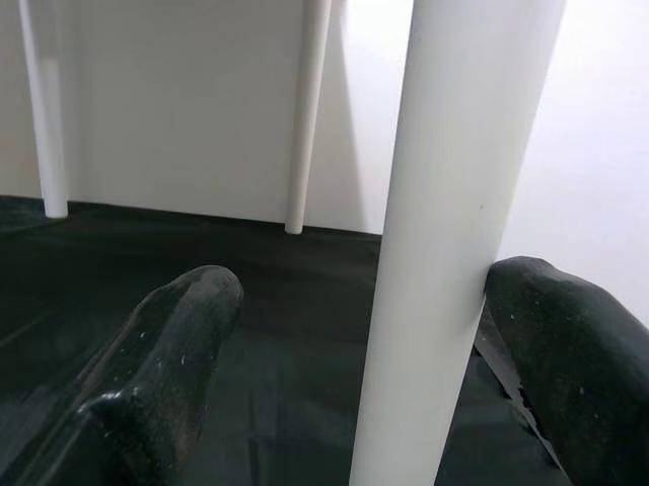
which one is more distant the leg near 445,233 or the surface at 286,164
the surface at 286,164
Find the depth of the surface at 533,329. (in centimeters)
7.8 centimetres
Say whether the surface at 441,329 is located less than 8.1 centimetres from the camera that shot this.
nope
